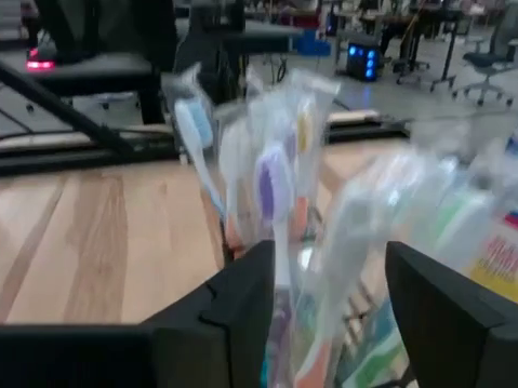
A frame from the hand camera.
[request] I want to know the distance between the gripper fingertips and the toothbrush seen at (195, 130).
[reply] approximately 5.2 in
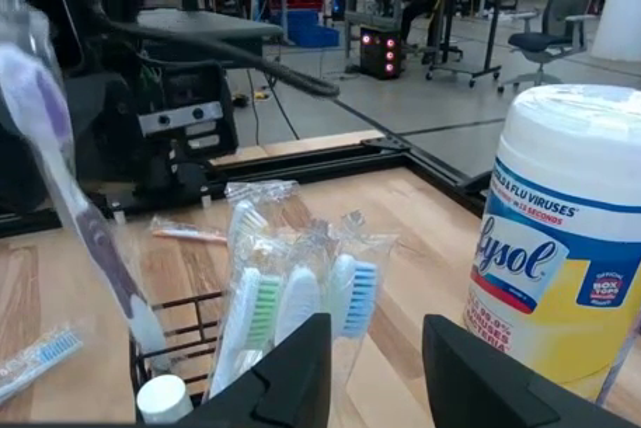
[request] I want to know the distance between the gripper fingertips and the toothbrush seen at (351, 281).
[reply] approximately 1.8 in
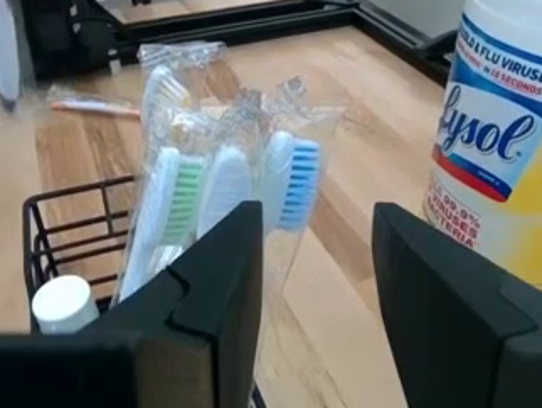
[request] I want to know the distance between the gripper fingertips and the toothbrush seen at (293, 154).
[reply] approximately 1.9 in
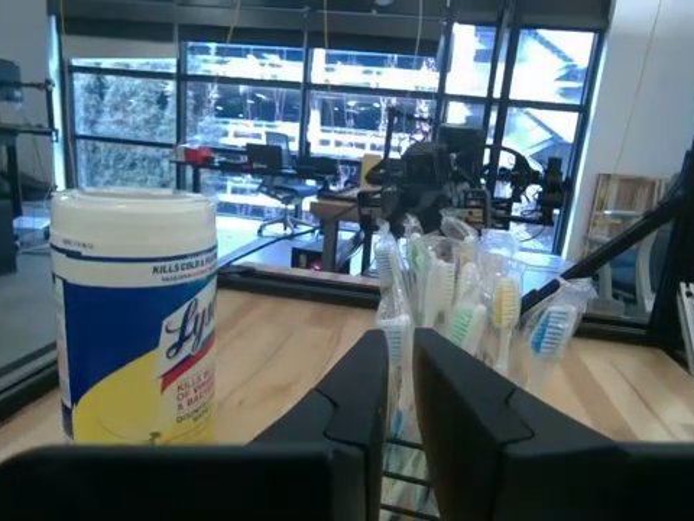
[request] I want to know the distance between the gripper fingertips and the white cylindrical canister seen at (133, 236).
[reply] approximately 9.1 in
